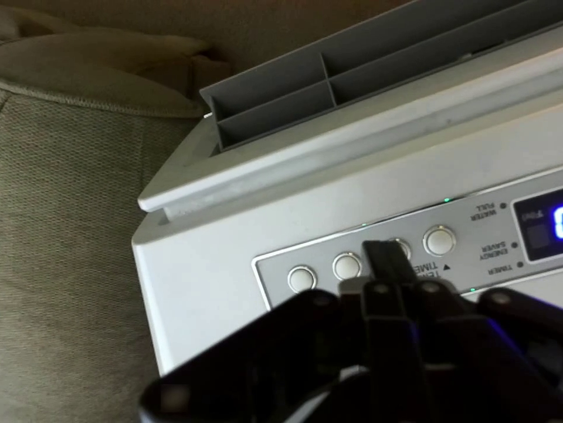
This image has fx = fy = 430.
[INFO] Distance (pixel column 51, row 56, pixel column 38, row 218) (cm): 18
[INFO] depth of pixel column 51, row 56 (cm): 46
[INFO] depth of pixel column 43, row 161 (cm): 38
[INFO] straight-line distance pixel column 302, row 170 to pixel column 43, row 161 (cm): 26
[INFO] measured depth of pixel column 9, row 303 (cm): 44
